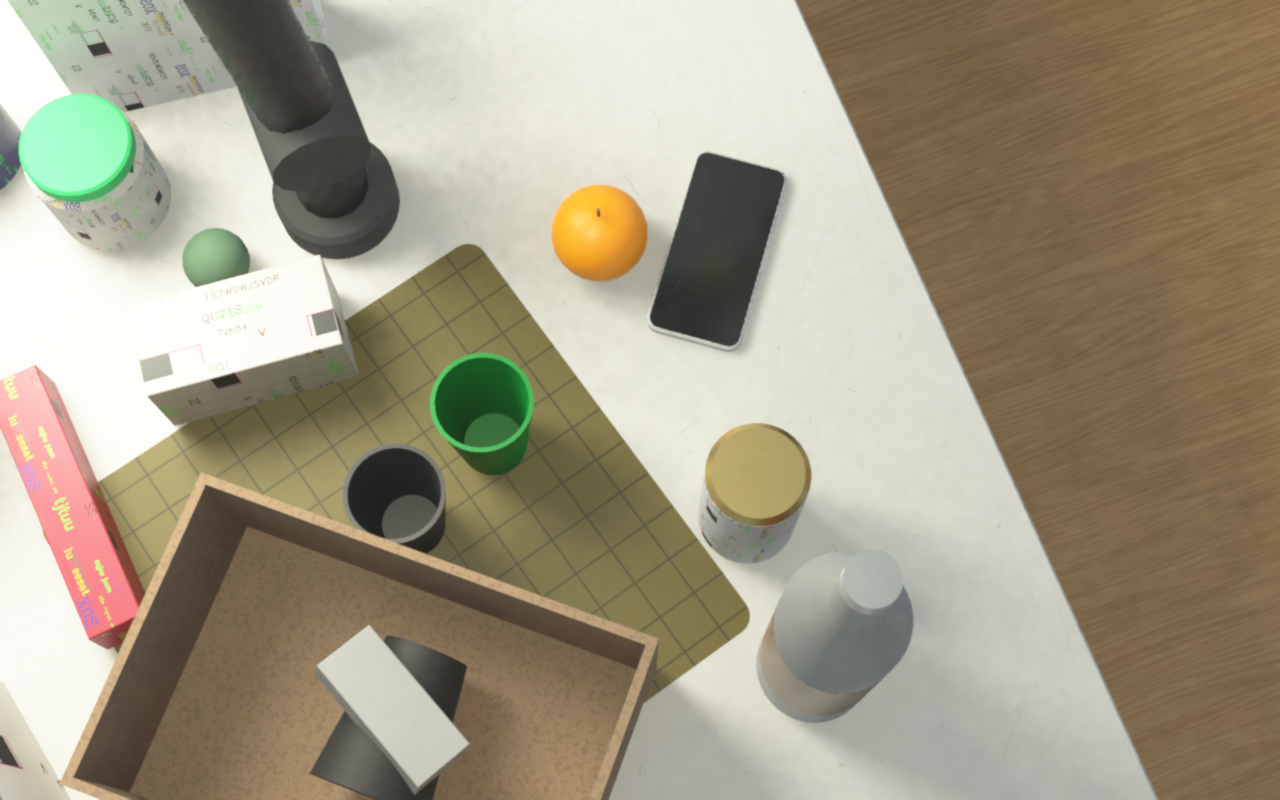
Q1. Across, is the jar @ x=94, y=172 bigger than 3.6 centimetres? Return a boolean.
A1. True

Q2. will need to grip the phone, how wide is it
Answer in cm. Round it. Don't use digits.
A2. Seven centimetres.

Q3. Longest visible extent of the jar @ x=94, y=172 (cm)? Round it. Don't use digits.
A3. Eleven centimetres.

Q4. What's the minimum gripper opening that fits around the ball (cm)? Round it. Don't use digits.
A4. Four centimetres.

Q5. Compare the depth of the bottle and the jar @ x=94, y=172. Which is farther?
A5. The jar.

